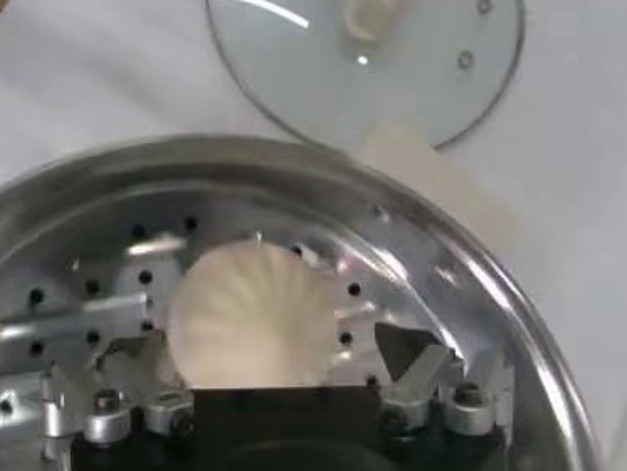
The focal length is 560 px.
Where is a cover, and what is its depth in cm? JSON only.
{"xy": [362, 9], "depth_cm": 41.7}
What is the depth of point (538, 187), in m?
0.475
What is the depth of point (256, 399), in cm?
16.0
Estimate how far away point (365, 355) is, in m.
0.278
